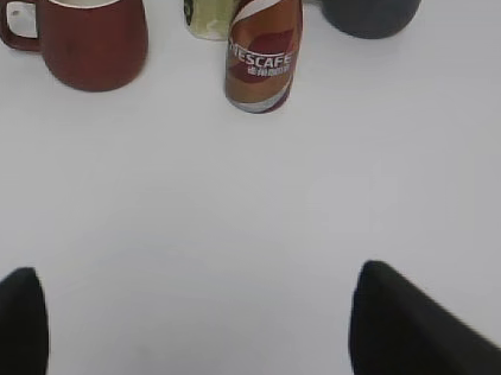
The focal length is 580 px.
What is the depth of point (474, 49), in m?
0.539
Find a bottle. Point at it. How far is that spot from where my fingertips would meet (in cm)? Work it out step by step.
Where the fingertips would meet: at (203, 312), depth: about 12.1 cm
Bottle: at (266, 27), depth: about 41.1 cm
Ahead = object depth - fingertip depth = 41.1 - 12.1 = 29.0 cm
Right of the fingertips: about 4.2 cm
Down from the fingertips: about -14.0 cm
Total distance = sqrt(ahead^2 + right^2 + down^2) = sqrt(29.0^2 + 4.2^2 + (-14.0)^2) = 32.5 cm
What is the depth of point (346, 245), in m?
0.405
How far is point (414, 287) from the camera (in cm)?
10.6
